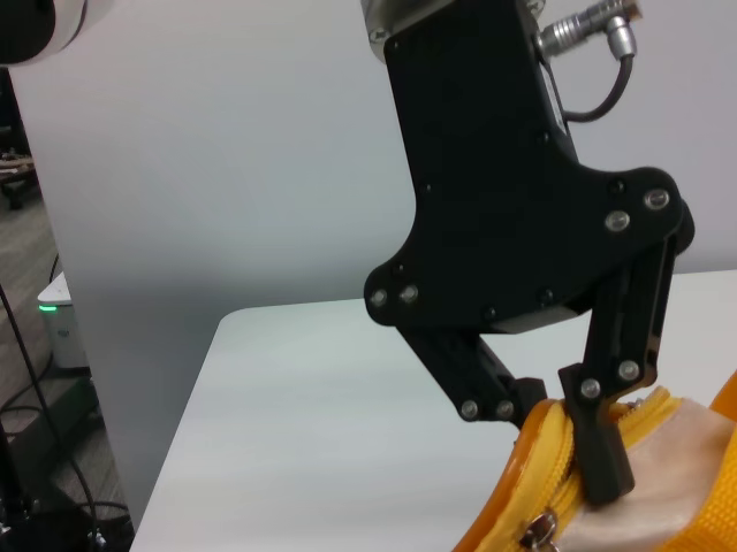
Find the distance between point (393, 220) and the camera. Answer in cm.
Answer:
The depth is 74.7 centimeters.
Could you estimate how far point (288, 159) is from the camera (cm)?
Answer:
Its depth is about 71.8 centimeters.
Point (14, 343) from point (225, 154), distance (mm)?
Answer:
About 1856 millimeters, straight-line.
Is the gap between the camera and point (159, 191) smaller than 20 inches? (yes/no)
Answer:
no
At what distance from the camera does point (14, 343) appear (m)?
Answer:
Its depth is about 2.243 meters.
